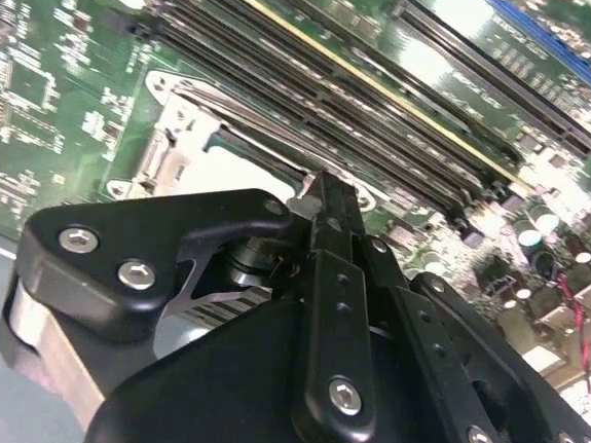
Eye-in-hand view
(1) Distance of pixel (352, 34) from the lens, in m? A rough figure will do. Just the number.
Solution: 0.14
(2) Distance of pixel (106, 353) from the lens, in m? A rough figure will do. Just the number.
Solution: 0.07
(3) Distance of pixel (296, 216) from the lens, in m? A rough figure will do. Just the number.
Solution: 0.12
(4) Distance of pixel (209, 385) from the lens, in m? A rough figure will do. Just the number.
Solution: 0.06
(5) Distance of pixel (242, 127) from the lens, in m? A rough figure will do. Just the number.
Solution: 0.16
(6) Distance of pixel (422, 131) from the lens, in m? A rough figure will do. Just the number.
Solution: 0.15
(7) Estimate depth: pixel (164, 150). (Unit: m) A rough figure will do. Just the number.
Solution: 0.17
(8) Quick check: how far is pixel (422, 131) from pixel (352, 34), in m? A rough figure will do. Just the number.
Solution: 0.04
